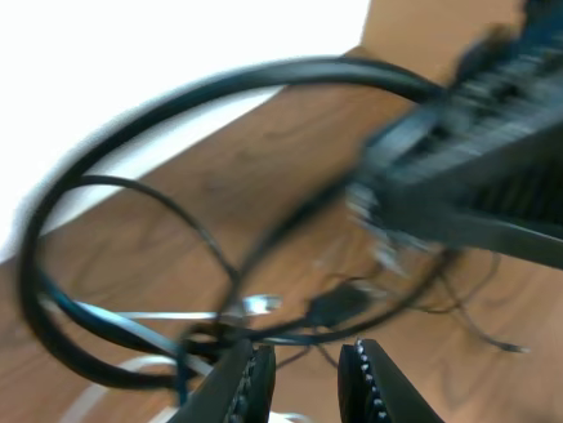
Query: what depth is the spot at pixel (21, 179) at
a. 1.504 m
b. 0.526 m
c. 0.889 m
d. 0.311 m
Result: b. 0.526 m
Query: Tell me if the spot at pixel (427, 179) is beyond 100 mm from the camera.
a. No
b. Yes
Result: a. No
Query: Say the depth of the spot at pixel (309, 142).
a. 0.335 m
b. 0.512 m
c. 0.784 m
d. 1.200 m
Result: c. 0.784 m
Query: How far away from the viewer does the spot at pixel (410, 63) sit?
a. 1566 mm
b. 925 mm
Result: b. 925 mm
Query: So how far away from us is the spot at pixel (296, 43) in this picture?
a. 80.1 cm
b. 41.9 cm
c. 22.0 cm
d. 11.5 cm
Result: a. 80.1 cm
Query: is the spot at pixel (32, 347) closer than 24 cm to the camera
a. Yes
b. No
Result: b. No
